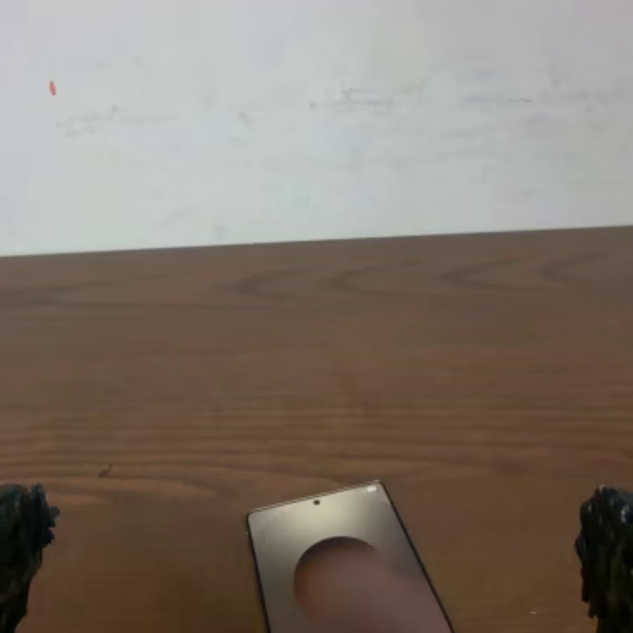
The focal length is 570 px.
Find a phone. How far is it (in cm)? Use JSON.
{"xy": [338, 568], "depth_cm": 27.3}
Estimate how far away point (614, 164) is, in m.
0.608
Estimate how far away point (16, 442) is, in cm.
35.7
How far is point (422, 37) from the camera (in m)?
0.530
